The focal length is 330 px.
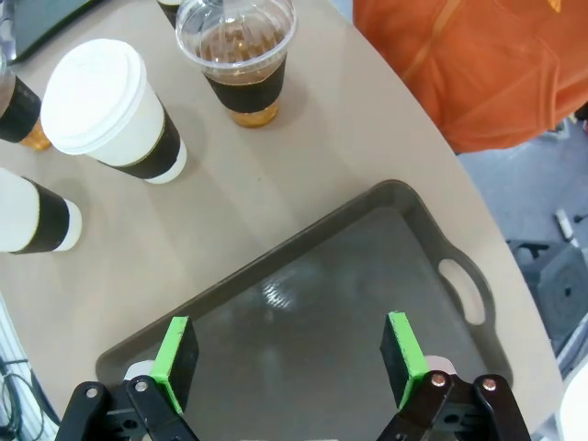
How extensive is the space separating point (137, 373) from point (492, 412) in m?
0.11

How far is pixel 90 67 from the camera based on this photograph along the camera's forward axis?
18.0cm

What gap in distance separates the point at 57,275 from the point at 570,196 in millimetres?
2022

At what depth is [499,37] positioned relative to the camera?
26.6cm

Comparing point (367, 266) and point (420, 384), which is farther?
point (367, 266)

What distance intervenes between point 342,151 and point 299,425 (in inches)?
11.69

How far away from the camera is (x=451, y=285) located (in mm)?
323

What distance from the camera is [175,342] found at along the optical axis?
112 millimetres

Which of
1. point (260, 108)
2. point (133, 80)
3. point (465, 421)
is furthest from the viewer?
point (260, 108)

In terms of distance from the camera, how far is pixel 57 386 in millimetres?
313

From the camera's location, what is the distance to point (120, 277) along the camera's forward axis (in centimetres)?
33.0

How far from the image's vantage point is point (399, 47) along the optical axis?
389 mm

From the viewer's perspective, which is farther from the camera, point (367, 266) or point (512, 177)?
point (512, 177)

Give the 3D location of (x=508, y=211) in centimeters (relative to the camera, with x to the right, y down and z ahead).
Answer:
(97.7, -8.3, 130.9)

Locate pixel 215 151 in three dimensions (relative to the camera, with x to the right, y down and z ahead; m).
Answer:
(-0.086, -0.085, 0.347)

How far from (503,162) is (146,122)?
1580 millimetres

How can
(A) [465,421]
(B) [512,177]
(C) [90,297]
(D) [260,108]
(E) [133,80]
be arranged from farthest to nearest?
1. (B) [512,177]
2. (C) [90,297]
3. (D) [260,108]
4. (E) [133,80]
5. (A) [465,421]

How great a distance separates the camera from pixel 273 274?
12.92 inches

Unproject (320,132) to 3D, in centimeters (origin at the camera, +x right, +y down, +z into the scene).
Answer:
(2.7, -10.5, 35.0)

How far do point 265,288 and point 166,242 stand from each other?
0.12 meters

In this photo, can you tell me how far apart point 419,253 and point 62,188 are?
0.42 metres

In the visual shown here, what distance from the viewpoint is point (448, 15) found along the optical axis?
0.29 metres

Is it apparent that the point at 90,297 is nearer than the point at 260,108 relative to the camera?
No
